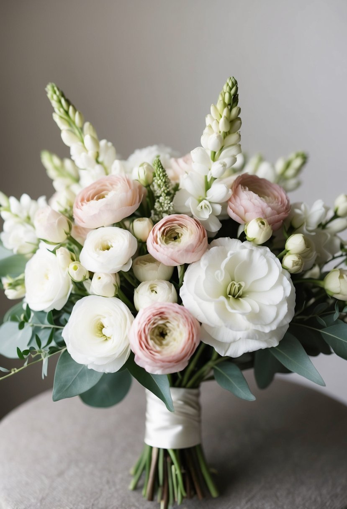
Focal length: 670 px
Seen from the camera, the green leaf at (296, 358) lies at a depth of 51.1 cm.
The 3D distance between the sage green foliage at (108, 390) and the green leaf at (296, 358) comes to 18.9 cm.
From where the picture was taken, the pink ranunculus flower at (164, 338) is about 47.2 cm away.
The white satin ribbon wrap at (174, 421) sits 56.0 cm from the camera.
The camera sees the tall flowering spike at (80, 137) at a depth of 54.7 cm.
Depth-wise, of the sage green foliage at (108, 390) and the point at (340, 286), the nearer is the point at (340, 286).
